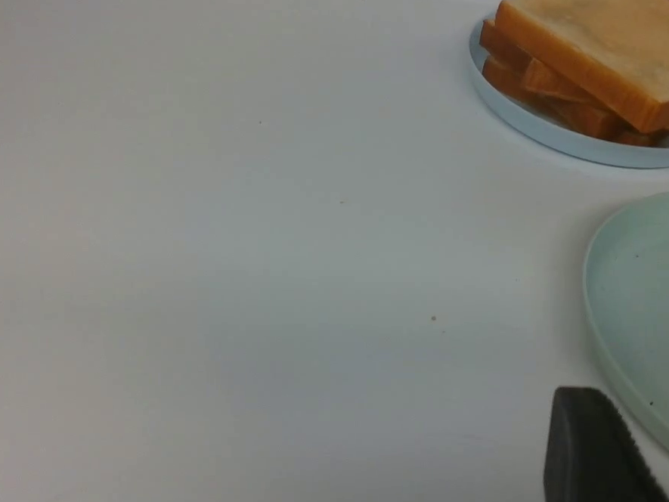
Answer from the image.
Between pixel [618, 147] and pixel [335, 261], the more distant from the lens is pixel [618, 147].
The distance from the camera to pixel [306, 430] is 9.9 in.
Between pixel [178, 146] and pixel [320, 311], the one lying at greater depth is pixel [178, 146].
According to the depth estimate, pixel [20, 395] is 10.1 in from the camera.
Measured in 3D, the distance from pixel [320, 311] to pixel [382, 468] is 3.0 in.
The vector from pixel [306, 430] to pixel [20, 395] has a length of 4.1 in.
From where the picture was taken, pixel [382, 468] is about 9.6 in away.
